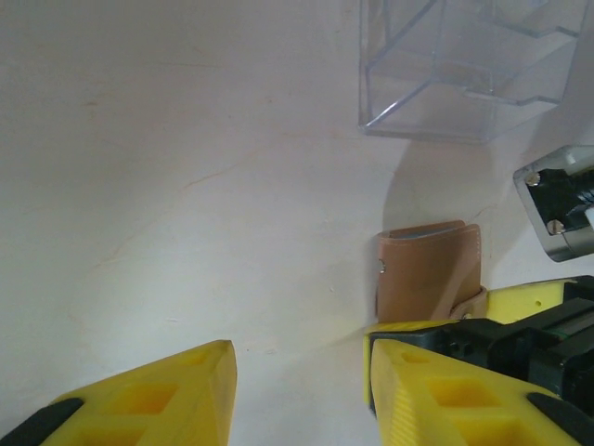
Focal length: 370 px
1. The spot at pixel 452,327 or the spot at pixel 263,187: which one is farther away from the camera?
the spot at pixel 263,187
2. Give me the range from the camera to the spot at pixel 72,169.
13.1 cm
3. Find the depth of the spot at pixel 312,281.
18.5 cm
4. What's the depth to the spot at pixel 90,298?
13.8 cm
